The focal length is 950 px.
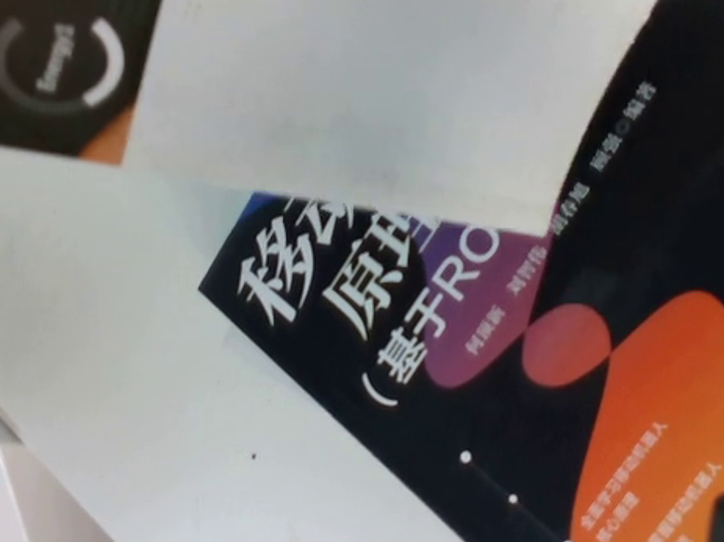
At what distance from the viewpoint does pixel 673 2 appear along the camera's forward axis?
250 mm

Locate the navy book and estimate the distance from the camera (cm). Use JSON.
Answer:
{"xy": [638, 308], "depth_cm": 24.1}

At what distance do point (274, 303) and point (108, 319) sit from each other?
0.17m

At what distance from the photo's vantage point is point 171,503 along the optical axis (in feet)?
1.35

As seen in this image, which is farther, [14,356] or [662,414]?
[14,356]

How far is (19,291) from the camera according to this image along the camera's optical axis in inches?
19.17

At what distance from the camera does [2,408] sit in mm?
484

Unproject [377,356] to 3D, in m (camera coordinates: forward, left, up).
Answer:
(0.284, -0.005, -0.026)

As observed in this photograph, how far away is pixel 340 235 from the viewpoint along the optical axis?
299mm

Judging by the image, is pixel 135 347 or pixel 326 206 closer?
pixel 326 206

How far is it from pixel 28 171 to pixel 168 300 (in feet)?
0.41

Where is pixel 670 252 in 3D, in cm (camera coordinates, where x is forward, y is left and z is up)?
(24.0, -7.8, 0.5)

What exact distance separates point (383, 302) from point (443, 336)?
0.02m

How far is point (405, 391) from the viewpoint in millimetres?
276

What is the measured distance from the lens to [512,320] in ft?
0.85

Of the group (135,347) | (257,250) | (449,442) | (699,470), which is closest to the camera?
(699,470)

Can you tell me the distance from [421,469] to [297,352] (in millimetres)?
59

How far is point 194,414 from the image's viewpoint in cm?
41.2
